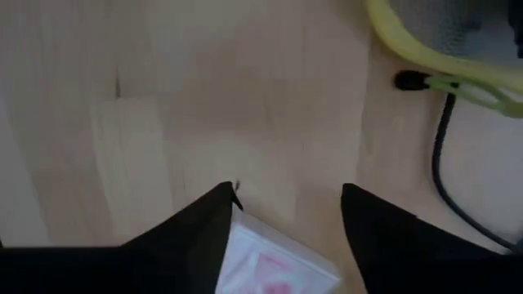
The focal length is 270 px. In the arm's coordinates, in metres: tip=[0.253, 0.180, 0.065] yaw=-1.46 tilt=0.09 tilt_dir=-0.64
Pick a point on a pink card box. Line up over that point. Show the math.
Pink card box: at (265, 265)
Spot straight below the gripper: (274, 151)
Gap right in the picture: about -0.007 m
Gap up in the picture: about -0.070 m
Picture right, in the arm's axes = (cos(yaw), sin(yaw)) = (cos(-1.46), sin(-1.46)) = (0.111, -0.994)
Picture up, in the arm's axes = (-sin(yaw), cos(yaw)) = (0.994, 0.111)
Move = gap right * picture right + gap up * picture up = -0.007 * (0.111, -0.994) + (-0.070) * (0.994, 0.111) = (-0.070, -0.001) m
New position = tip + move = (0.253, 0.180) + (-0.070, -0.001) = (0.183, 0.179) m
Distance to move = sqrt((-0.070)^2 + (-0.001)^2) = 0.070 m
Lined up already (within 0.02 m)? 0.070 >= 0.02, so no
